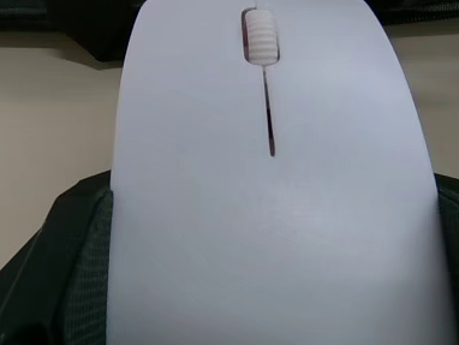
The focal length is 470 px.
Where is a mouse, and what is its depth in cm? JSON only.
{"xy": [280, 296], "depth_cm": 7.2}
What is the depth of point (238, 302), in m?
0.072
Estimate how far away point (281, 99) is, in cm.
8.9
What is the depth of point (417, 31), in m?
0.198
